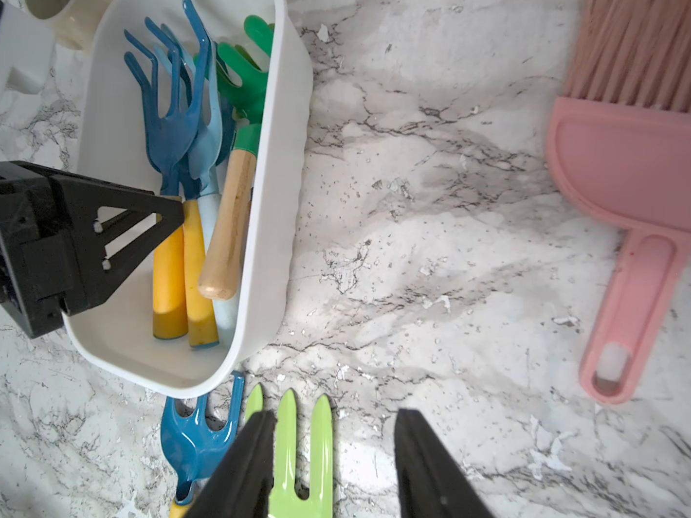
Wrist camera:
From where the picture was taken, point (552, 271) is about 18 centimetres away.
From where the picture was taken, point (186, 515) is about 6 centimetres away.
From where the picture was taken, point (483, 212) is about 20 centimetres away.
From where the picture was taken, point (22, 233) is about 13 centimetres away.
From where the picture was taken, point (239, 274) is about 19 centimetres away.
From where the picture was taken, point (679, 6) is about 16 centimetres away.
